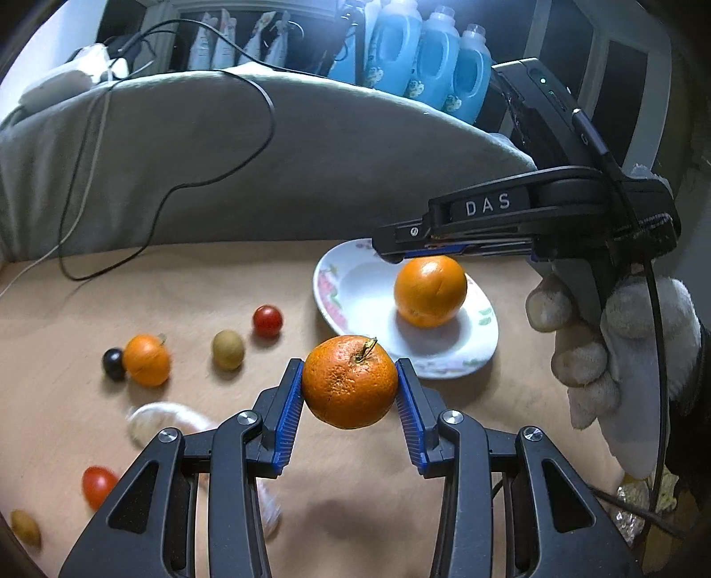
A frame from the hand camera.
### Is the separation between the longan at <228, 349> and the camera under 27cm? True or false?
true

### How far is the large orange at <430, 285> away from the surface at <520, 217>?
~12.8cm

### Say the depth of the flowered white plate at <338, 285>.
~24.5cm

